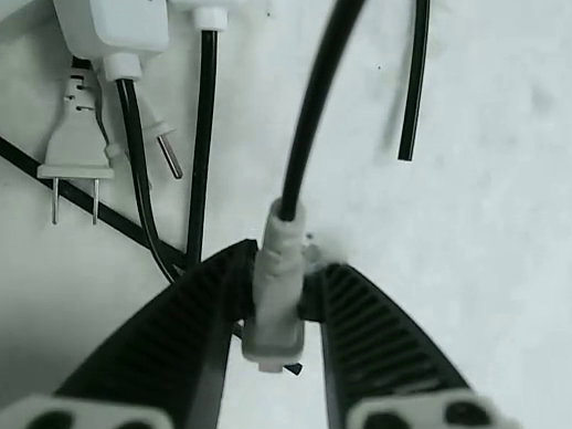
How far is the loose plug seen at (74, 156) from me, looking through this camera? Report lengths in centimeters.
16.4 cm
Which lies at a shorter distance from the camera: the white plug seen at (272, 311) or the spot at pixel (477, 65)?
The white plug seen at (272, 311)
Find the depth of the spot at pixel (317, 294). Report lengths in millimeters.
123 mm
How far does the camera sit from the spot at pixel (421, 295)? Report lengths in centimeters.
19.3 cm
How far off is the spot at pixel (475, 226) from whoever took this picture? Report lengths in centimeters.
19.1 cm
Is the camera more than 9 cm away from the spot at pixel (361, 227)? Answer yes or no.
Yes
